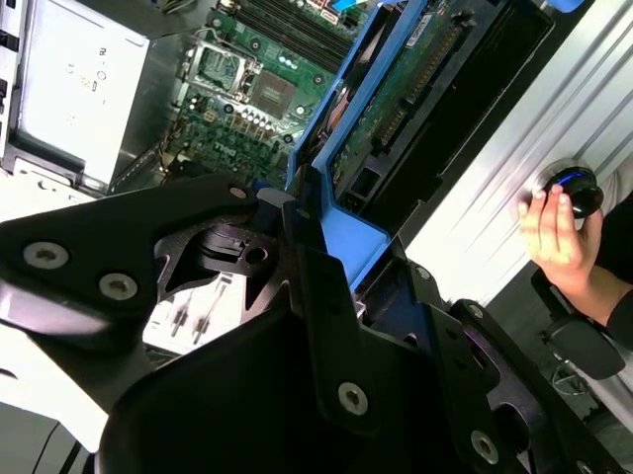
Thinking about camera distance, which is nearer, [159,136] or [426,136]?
[426,136]

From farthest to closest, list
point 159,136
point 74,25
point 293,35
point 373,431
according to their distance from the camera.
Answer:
point 159,136
point 293,35
point 74,25
point 373,431

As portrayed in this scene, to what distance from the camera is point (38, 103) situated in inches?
11.86

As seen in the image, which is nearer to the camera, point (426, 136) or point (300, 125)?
point (426, 136)

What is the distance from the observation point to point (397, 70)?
13.4 centimetres

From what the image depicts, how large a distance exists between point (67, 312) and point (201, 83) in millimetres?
409

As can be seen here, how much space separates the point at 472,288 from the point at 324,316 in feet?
1.877

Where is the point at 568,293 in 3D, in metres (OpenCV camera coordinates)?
(0.392, 0.091, 0.600)

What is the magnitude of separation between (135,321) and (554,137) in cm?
54.3

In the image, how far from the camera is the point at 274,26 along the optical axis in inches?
15.52

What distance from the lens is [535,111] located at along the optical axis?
1.517 feet

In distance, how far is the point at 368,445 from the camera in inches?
2.50

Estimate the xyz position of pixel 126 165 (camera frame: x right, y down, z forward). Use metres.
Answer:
(-0.175, -0.065, 0.360)

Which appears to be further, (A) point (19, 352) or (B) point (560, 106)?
(B) point (560, 106)

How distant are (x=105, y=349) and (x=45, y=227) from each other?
25 mm

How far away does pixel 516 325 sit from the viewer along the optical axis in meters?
1.681

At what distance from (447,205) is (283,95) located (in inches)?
10.27

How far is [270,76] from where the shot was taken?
1.381 ft

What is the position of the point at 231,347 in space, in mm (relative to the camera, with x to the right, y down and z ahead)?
(-15, 21, 72)

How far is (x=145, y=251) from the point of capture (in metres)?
0.077

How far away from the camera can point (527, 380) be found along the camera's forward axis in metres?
0.100

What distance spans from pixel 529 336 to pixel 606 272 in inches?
49.85

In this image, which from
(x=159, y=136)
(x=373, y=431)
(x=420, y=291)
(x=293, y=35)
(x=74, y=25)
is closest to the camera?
(x=373, y=431)
